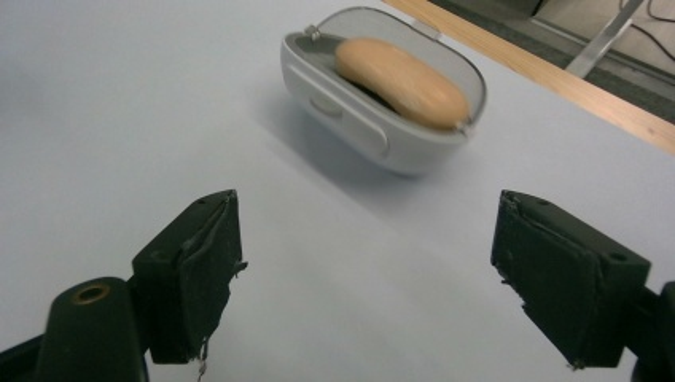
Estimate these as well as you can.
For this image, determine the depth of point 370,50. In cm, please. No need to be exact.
About 20 cm.
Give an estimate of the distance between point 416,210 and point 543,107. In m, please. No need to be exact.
About 0.14 m.
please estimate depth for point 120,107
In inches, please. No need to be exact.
About 10 in.
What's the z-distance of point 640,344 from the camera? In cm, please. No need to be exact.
About 6 cm.
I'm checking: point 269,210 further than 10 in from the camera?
No.
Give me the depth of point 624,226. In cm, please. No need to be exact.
About 21 cm.
